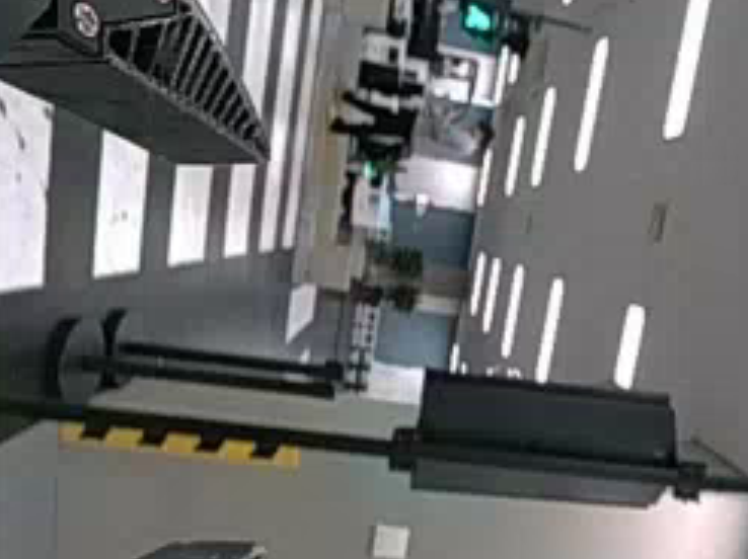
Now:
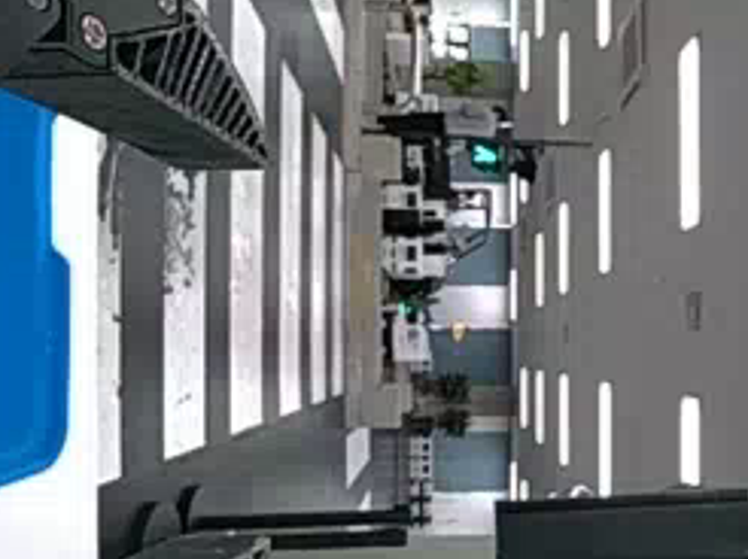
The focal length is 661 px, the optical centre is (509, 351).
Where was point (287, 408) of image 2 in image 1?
[232, 250]
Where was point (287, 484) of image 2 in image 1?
[223, 326]
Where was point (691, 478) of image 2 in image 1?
[623, 383]
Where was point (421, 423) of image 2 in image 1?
[369, 292]
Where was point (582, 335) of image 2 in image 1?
[544, 230]
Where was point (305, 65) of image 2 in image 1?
out of view
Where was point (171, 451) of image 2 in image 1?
[101, 269]
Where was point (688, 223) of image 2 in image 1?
[671, 133]
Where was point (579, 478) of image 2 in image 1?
[514, 364]
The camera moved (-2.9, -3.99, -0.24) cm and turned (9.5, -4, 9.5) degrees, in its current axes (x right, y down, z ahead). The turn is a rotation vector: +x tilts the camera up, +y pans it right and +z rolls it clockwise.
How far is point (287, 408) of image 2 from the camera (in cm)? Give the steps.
In image 1: (232, 250)
Lens distortion: small
Without the rotation = (232, 250) rotated by (-9.5, 4, -9.5) degrees = (283, 403)
Disparity in y = 403 - 408 = -5 px, too small to triangulate
Estimated depth ≈ 396.3 cm
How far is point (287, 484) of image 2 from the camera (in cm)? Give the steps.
In image 1: (223, 326)
Lens distortion: small
Without the rotation = (223, 326) rotated by (-9.5, 4, -9.5) degrees = (282, 478)
Disparity in y = 478 - 484 = -6 px, too small to triangulate
Estimated depth ≈ 392.9 cm
